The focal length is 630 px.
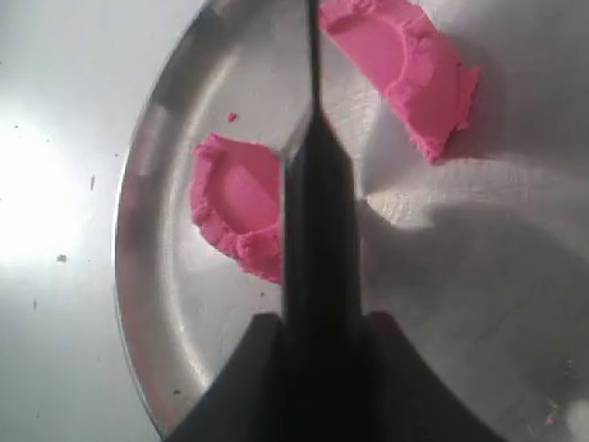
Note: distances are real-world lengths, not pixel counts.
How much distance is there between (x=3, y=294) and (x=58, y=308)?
49 mm

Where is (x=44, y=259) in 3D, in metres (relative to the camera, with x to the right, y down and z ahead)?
(-0.134, 0.021, 0.343)

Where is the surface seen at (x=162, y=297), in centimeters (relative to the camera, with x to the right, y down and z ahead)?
(-5.9, 3.4, 28.3)

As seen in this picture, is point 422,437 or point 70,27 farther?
point 70,27

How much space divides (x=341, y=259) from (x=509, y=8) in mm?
163

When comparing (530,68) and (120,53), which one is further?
(120,53)

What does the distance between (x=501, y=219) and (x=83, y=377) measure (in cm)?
20.7

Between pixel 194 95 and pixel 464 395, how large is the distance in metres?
0.184

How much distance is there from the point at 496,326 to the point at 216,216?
109 mm

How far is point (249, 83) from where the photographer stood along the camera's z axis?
0.952 ft

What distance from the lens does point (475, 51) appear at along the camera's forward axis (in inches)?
9.21

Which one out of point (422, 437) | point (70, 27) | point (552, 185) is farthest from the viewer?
point (70, 27)

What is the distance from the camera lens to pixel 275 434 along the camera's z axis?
0.085 meters

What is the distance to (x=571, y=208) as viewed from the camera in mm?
202

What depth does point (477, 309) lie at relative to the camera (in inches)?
8.26

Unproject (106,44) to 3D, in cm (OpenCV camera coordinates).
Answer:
(-10.7, -10.1, 36.5)

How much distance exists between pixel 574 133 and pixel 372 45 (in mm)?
75

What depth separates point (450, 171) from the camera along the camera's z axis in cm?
22.8

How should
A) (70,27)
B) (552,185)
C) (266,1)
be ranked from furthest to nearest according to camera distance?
1. (70,27)
2. (266,1)
3. (552,185)

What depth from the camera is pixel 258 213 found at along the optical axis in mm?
237

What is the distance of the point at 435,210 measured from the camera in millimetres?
228

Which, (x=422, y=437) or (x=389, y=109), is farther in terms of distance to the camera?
(x=389, y=109)

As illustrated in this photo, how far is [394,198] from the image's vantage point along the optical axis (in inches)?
9.31
